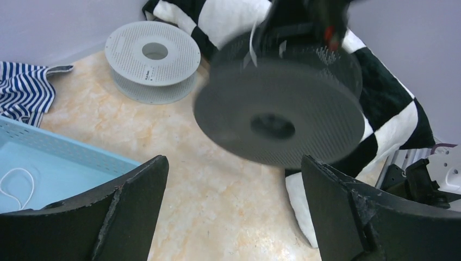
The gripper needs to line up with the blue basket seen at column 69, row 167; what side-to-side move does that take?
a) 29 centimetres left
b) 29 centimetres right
a) 29 centimetres left
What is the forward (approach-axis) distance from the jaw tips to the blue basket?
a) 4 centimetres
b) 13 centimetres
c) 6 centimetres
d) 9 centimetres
b) 13 centimetres
